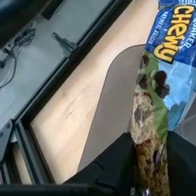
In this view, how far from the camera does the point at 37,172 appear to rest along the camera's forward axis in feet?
1.01

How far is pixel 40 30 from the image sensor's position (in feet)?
8.45

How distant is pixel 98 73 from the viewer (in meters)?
0.35

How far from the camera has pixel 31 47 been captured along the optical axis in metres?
2.53

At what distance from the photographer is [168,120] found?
3.86 inches

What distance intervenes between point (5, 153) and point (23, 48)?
245.1cm

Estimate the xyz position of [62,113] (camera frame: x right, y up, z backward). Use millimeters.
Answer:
(-53, -25, -363)

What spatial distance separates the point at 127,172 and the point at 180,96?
0.168 feet

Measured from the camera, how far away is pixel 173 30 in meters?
0.11

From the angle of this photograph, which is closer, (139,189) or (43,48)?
(139,189)

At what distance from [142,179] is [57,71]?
1.045 ft

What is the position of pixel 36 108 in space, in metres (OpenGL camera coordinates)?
(-0.102, -0.018, -0.401)

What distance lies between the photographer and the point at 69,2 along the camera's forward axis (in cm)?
243.6

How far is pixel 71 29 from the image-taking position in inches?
86.05

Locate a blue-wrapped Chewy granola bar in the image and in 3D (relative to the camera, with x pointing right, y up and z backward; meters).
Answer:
[164,108], at (0.030, -0.005, -0.100)

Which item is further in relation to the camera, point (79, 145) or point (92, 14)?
point (92, 14)

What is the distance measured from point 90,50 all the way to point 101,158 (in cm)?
32.4

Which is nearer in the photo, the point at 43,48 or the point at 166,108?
the point at 166,108
